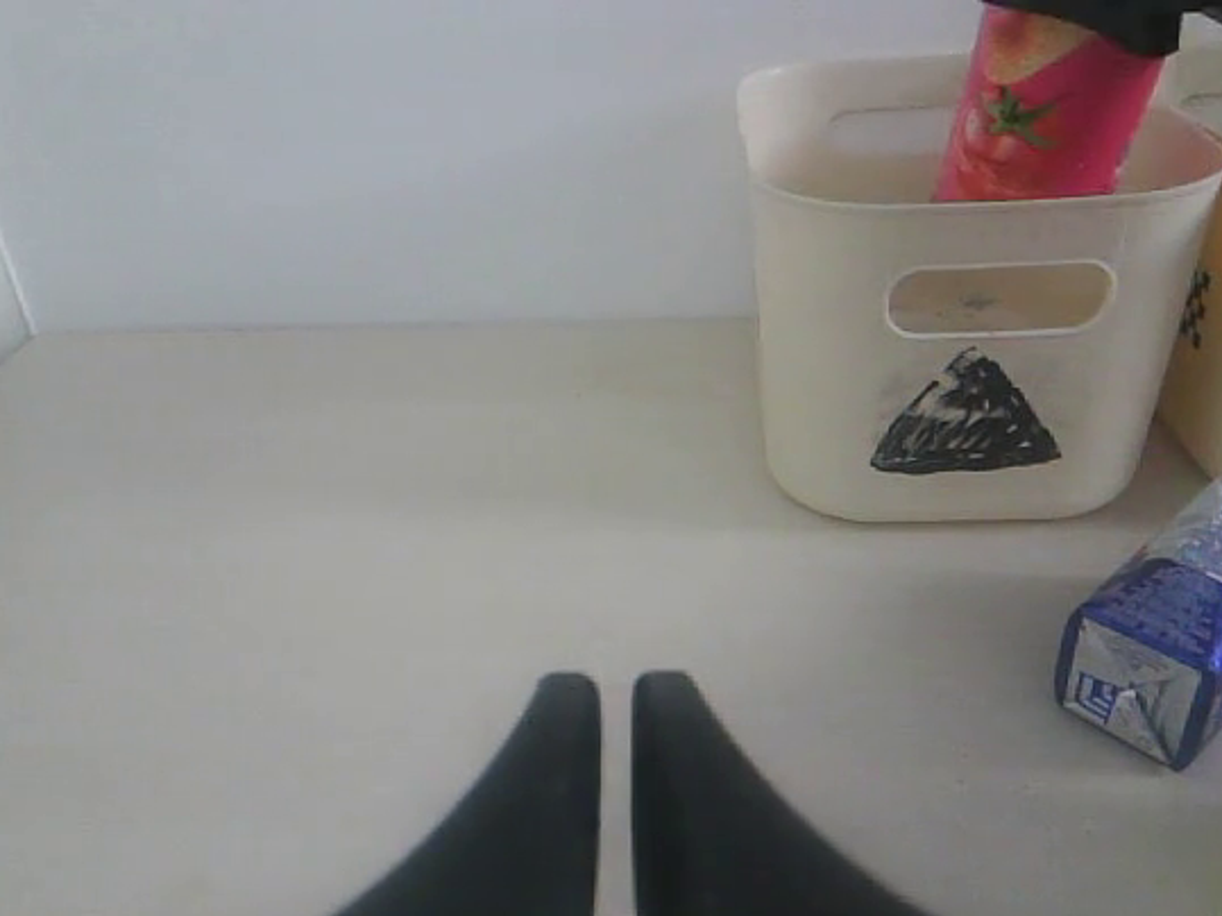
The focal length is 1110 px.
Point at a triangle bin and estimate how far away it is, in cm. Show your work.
Location: (808, 338)
Opposite edges: (755, 293), (1188, 283)
Size in pixels = √((1188 − 755)² + (293 − 283)²) = 433 px
Physical size ≈ 16.3 cm
Distance from the camera = focal length × physical size ÷ size in pixels = 1110 × 16.3 ÷ 433 = 41.8 cm
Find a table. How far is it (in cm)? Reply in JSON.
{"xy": [243, 567], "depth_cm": 48.6}
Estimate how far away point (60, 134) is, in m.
0.65
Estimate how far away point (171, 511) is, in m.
0.53
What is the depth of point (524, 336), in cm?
68.6
